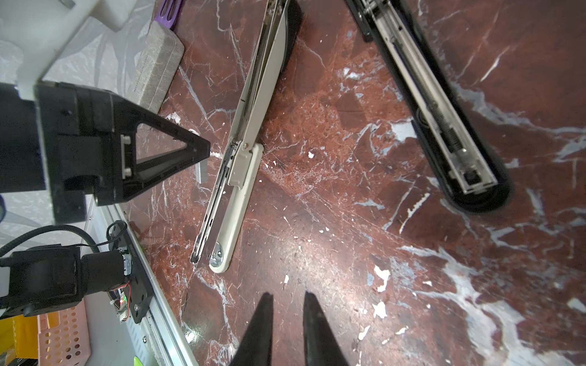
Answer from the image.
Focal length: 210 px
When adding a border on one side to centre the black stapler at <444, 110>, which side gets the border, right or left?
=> right
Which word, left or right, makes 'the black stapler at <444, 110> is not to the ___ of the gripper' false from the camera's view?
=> right
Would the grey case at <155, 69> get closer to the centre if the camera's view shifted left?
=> yes
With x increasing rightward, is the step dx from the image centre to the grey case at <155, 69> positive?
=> no
